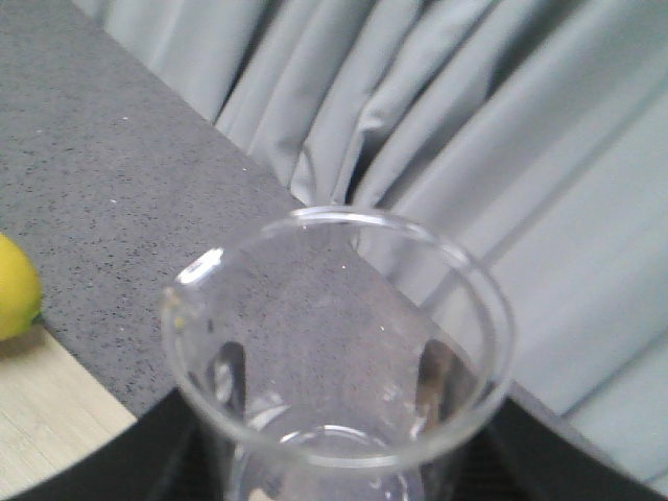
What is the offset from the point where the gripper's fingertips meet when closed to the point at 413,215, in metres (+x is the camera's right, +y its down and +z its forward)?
(0.080, -0.057, 0.424)

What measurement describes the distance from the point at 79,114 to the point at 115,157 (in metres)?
0.061

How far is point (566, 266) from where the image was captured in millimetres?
520

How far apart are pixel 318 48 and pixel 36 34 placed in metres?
0.307

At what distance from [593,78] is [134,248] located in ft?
1.360

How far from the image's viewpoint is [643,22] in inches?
16.29

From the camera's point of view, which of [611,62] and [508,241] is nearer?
[611,62]

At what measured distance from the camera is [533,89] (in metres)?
0.450

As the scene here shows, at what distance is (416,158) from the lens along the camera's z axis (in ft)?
1.690

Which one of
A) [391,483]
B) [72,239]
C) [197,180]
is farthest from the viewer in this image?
[197,180]

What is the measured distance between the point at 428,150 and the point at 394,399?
17.43 inches

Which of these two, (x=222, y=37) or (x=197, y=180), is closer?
(x=197, y=180)

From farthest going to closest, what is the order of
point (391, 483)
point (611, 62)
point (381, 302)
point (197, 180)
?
point (197, 180) > point (611, 62) > point (381, 302) > point (391, 483)

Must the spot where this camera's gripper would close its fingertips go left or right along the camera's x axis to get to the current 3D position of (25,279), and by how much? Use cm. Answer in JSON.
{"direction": "left", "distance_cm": 16.3}

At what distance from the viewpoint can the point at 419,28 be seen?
0.461 meters

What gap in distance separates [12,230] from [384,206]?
1.122 ft

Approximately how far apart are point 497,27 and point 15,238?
1.351 feet

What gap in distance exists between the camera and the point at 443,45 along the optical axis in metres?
0.454

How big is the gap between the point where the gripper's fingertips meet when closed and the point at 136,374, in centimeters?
26.8

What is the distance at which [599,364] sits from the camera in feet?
1.719

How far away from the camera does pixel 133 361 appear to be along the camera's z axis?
1.138ft

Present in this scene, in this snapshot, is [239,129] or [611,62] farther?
[239,129]

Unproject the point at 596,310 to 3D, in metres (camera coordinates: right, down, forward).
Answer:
(0.251, 0.069, 0.501)

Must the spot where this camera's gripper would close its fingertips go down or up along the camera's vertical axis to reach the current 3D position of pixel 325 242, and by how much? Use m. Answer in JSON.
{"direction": "up", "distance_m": 0.031}

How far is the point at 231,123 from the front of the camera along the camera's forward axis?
1.985 feet

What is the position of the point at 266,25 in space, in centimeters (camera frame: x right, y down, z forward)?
(-7.9, -23.6, 56.6)

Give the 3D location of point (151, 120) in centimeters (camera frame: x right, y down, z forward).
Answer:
(-20.1, -12.8, 55.4)
